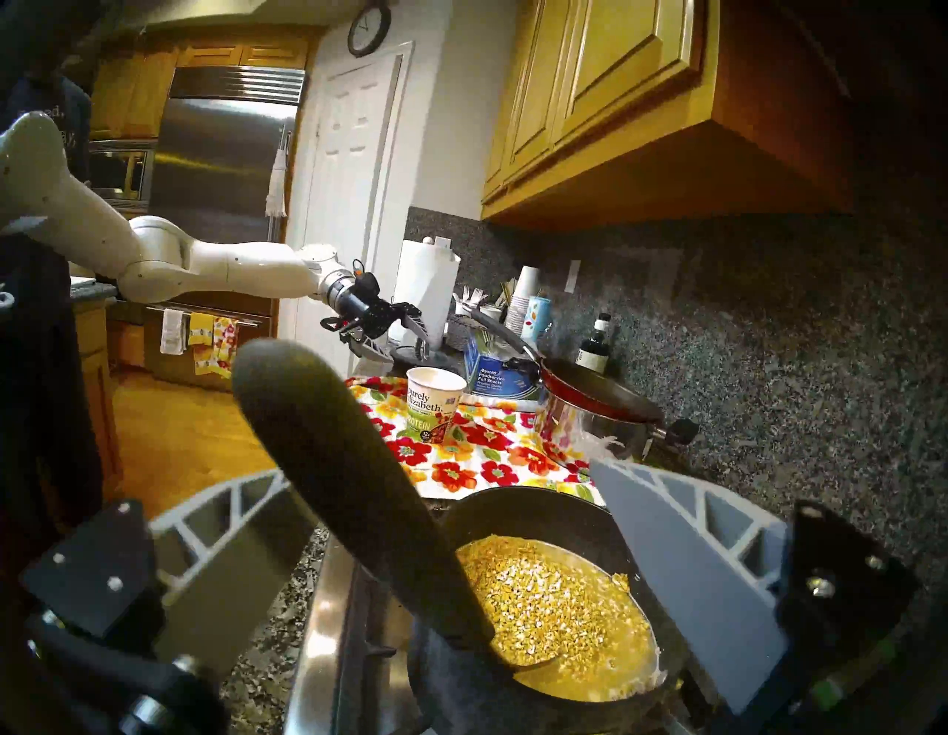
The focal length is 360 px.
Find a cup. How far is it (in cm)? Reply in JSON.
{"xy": [436, 389], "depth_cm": 50.6}
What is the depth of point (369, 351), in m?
0.57
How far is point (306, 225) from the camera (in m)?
1.98
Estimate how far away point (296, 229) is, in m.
2.05
